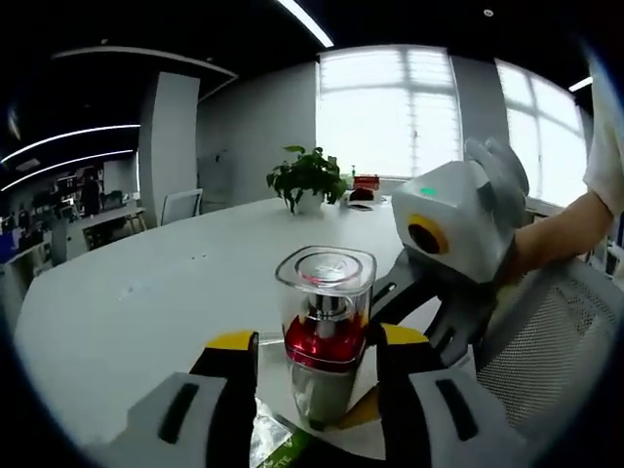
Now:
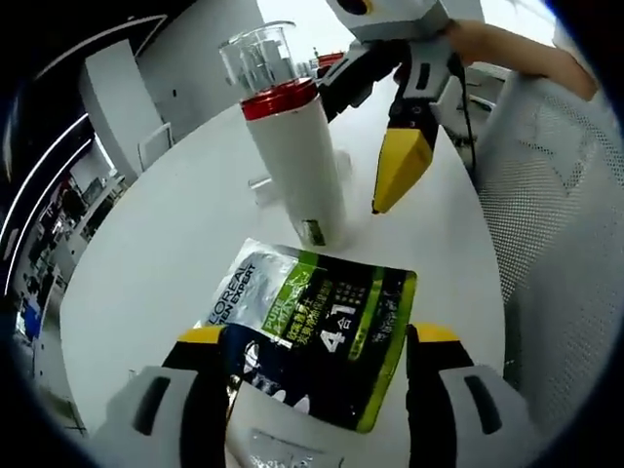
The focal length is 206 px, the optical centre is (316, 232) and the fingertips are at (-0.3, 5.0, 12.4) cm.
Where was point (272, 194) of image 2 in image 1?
[281, 355]
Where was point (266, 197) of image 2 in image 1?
[275, 355]
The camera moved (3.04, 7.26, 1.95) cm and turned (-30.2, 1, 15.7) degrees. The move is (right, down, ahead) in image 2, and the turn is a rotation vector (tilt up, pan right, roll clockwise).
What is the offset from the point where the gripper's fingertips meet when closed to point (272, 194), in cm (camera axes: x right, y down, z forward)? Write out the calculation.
Same point in image 1: (281, 355)
Lens distortion: too large to triangulate
Estimated depth ≈ 23.6 cm
Right of the camera ≈ -5.2 cm
Down from the camera ≈ -4.5 cm
Offset = (right, down, depth) - fingertips = (-5.2, -4.5, 23.6) - (-0.3, 5.0, 12.4) = (-4.9, -9.5, 11.2) cm
If I closed now, would that point be between the fingertips? no
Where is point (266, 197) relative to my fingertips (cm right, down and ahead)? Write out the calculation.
Same point in image 1: (275, 355)
Lens distortion: too large to triangulate
Estimated depth ≈ 23.7 cm
Right of the camera ≈ -6.0 cm
Down from the camera ≈ -4.2 cm
Offset = (right, down, depth) - fingertips = (-6.0, -4.2, 23.7) - (-0.3, 5.0, 12.4) = (-5.7, -9.2, 11.3) cm
If I closed now, would that point be between the fingertips? no
